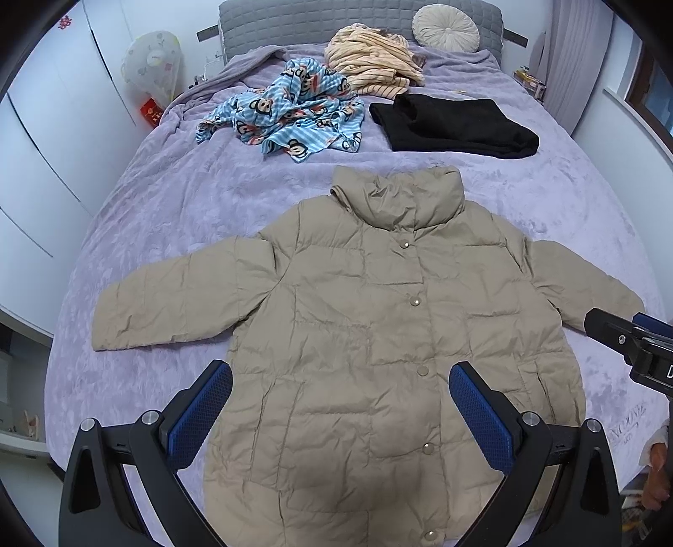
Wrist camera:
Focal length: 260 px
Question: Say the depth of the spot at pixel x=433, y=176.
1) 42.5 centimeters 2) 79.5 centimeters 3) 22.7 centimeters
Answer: 1)

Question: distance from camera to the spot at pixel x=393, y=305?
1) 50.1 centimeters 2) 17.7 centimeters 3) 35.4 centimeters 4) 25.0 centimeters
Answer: 3)

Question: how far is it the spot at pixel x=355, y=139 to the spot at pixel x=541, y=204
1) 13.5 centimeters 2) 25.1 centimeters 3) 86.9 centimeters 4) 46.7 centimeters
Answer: 4)

